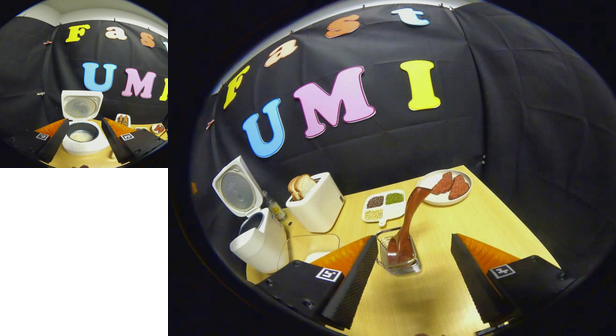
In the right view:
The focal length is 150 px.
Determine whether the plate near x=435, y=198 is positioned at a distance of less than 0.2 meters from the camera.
No
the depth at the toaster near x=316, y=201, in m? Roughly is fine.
Around 0.43 meters
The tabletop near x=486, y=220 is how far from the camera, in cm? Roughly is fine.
Around 32 centimeters
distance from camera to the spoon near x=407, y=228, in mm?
Around 265 millimeters
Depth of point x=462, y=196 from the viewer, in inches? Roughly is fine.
Around 16 inches
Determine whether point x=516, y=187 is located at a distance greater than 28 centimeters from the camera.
Yes
